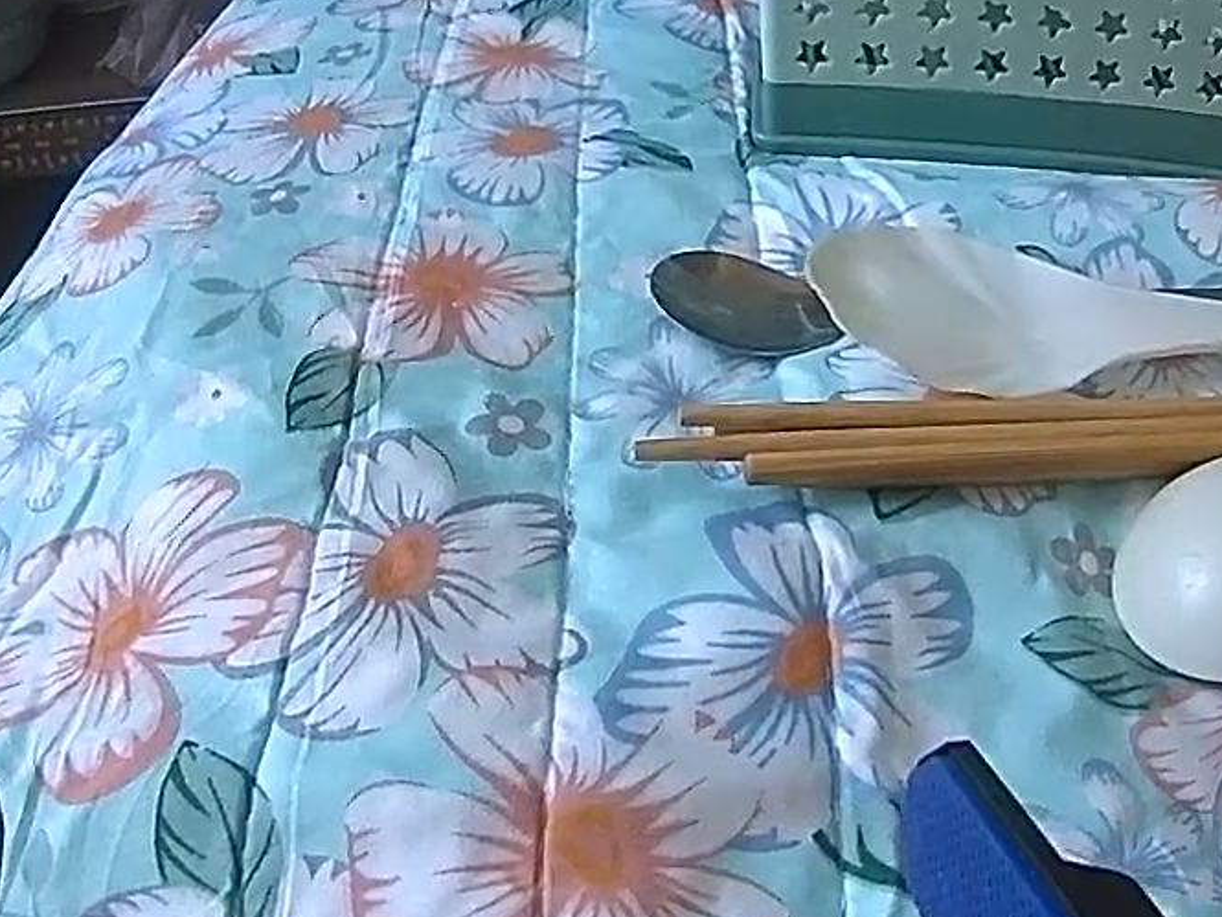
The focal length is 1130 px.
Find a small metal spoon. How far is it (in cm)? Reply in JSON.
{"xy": [732, 300], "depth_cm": 27.4}
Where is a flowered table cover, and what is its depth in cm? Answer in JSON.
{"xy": [414, 679], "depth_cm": 20.1}
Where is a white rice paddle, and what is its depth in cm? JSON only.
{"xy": [1020, 331], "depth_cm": 25.5}
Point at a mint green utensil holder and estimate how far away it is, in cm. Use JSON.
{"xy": [1035, 2], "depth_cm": 27.7}
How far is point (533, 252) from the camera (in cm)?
29.6
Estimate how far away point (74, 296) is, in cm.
30.1
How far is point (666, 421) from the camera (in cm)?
25.0
